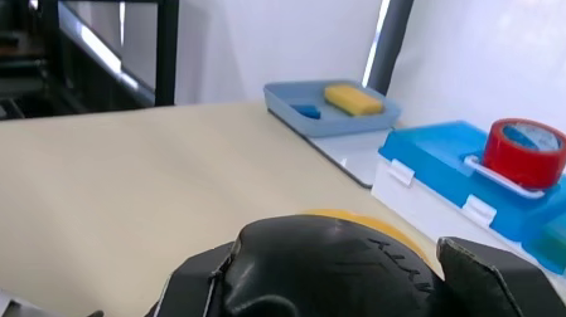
Please work out how wide the red tape roll @ [527, 155] is. Roughly is fine.
The red tape roll @ [527, 155]: about 9 centimeters.
Tell me the distance from the camera to the tray @ [327, 110]. Roughly is fine.
The camera is 87 centimeters from the tray @ [327, 110].
What's the distance from my viewpoint to the blue box @ [459, 186]? Roughly is fine.
Estimated at 57 centimeters.
